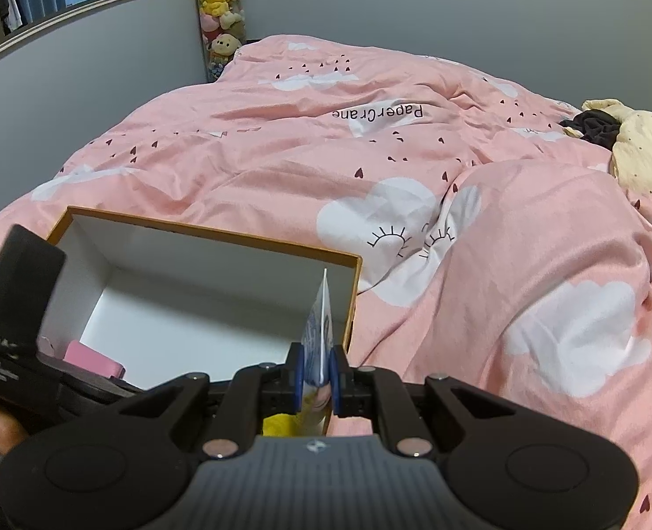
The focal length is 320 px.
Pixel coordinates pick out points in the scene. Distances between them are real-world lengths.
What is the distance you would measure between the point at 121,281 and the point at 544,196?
1.539 feet

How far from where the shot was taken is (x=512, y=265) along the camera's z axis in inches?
9.31

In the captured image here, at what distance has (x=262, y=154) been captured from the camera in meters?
0.44

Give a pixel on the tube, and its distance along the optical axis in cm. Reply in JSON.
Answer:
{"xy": [322, 330], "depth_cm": 12.5}

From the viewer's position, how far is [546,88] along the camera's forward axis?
50.72 inches

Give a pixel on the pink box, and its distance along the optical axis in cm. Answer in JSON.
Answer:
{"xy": [99, 365], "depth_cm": 26.2}

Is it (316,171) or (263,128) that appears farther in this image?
(263,128)

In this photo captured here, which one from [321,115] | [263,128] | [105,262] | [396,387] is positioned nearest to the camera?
[396,387]

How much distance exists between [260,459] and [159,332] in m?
0.31

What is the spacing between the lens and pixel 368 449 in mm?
54

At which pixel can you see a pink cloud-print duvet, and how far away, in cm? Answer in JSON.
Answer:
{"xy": [478, 264], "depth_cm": 26.7}

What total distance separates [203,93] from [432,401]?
747 millimetres

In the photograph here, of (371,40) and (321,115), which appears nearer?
(321,115)

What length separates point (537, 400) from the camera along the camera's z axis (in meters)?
0.16

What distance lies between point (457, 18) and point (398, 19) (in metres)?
0.31

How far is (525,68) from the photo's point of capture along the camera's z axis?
1263mm

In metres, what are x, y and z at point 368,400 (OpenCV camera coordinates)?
(0.012, 0.039, 0.089)

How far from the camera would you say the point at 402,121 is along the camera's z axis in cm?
53.9

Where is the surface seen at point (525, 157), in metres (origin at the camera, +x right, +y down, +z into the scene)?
(0.364, -0.198, 0.500)

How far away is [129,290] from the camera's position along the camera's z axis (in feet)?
1.10
